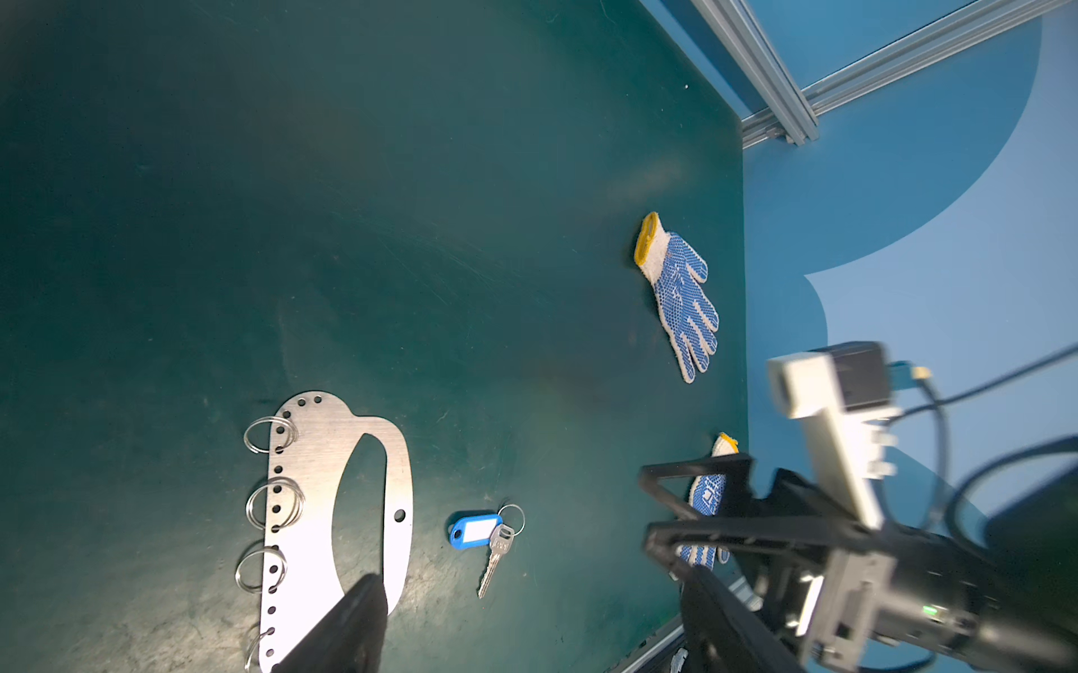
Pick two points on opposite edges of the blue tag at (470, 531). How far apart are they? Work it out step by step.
Actual size ≈ 3.7 cm
Edge pixels: (449, 535), (495, 528)
Size in pixels = √((495 − 449)² + (535 − 528)²) = 47 px
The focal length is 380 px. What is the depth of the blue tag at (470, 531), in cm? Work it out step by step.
Depth = focal length × actual size ÷ size in pixels = 380 × 3.7 ÷ 47 = 29.9 cm
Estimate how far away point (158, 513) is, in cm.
18.1
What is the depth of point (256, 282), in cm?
20.7
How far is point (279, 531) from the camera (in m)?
0.210
